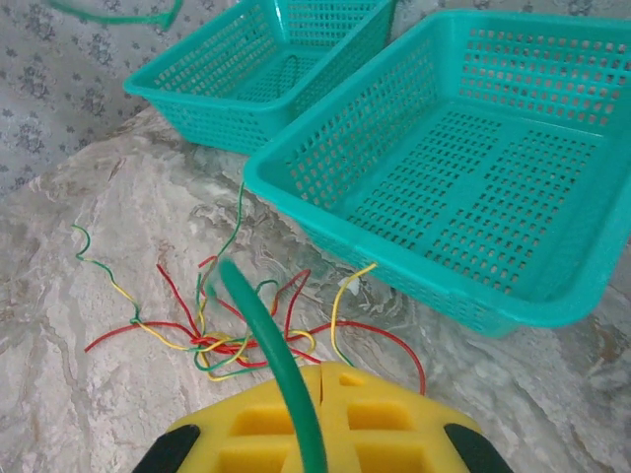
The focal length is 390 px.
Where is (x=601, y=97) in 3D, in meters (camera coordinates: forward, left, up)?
(0.393, -0.294, 0.145)

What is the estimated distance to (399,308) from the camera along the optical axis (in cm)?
32.7

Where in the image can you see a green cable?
(264, 330)

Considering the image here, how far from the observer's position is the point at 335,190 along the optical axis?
399mm

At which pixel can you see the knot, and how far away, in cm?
(223, 343), 33.1 cm

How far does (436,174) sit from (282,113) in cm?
17.7

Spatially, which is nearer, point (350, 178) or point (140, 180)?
point (350, 178)

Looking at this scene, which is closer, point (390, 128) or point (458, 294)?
point (458, 294)

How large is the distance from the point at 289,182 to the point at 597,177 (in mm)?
295

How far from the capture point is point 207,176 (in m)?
0.502

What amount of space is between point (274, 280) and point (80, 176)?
1.265 ft

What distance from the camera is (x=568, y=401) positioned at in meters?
0.258

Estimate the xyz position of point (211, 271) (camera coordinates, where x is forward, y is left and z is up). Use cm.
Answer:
(39.4, 10.8, -3.5)

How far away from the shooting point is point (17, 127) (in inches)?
23.34

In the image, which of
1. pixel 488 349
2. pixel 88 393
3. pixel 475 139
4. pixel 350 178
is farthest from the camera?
pixel 475 139

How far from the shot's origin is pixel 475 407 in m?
0.266

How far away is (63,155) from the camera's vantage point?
2.158 feet

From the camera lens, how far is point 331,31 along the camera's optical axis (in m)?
0.637

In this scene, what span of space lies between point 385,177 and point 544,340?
225mm
